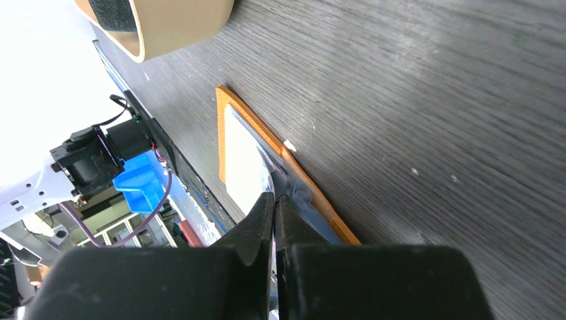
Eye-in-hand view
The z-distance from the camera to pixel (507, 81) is 0.057 meters.
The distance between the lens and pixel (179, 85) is 0.250 meters.
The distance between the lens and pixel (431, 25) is 0.063 meters.
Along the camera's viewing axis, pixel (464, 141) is 0.070 meters out.
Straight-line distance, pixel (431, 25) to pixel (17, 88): 0.799 meters.
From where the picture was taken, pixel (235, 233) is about 0.091 meters away.
